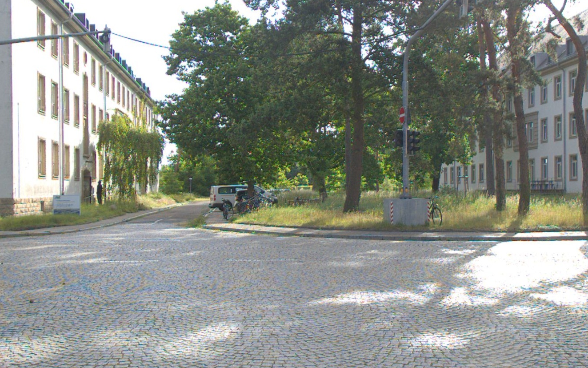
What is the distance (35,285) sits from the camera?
1184 cm

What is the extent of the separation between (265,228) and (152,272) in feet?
48.1

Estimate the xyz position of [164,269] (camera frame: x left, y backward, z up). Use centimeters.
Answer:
(249, -1389, -157)

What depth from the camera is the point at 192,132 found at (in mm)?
45244

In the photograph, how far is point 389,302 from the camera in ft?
31.8

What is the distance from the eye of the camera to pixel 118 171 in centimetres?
5513

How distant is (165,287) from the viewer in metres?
11.4

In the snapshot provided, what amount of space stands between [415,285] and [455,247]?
7.33 meters

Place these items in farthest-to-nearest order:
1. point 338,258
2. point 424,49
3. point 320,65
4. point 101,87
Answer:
point 101,87
point 424,49
point 320,65
point 338,258

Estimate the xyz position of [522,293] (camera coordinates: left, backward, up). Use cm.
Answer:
(-345, -1073, -156)

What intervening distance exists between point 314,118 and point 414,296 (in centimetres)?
1958

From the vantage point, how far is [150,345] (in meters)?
7.03

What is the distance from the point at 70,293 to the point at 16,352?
13.1 feet

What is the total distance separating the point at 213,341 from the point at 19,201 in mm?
31819

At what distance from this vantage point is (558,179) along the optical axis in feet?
213

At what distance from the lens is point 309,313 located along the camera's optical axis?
348 inches

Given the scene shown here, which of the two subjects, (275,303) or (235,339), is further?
(275,303)

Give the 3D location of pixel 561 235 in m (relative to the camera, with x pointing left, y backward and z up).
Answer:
(-8.48, -22.57, -1.56)

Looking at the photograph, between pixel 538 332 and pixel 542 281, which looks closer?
pixel 538 332

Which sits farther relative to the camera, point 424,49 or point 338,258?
point 424,49

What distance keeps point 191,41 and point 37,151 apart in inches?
453

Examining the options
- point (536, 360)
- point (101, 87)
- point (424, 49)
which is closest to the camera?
point (536, 360)

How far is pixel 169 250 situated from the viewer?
1782cm
